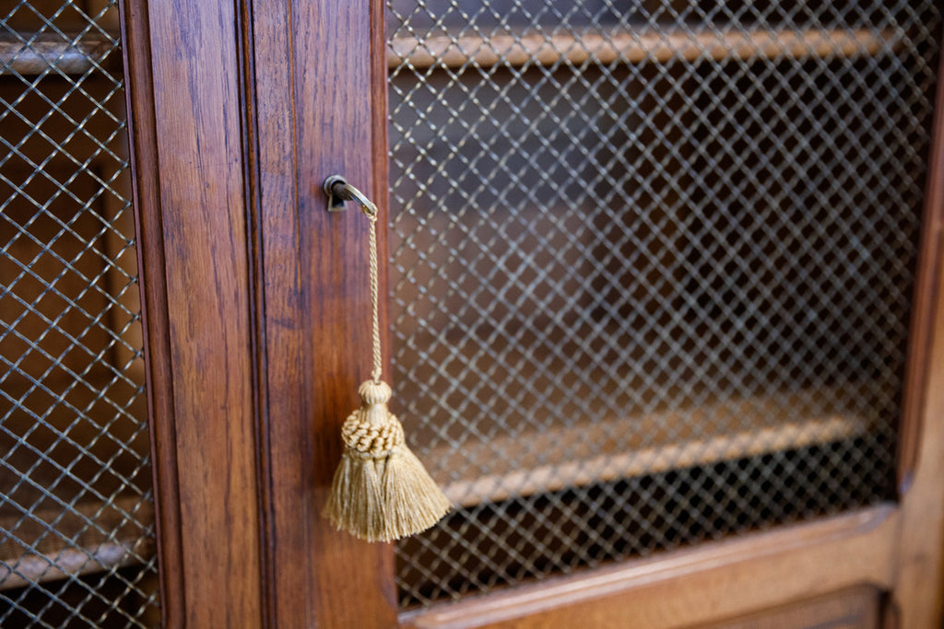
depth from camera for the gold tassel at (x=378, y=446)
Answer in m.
0.652 m.
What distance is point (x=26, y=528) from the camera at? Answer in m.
0.670 m.
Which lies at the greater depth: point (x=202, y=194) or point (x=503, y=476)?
Point (x=503, y=476).
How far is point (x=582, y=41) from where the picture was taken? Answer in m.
0.719 m.
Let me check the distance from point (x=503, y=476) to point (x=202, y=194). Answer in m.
0.249 m.
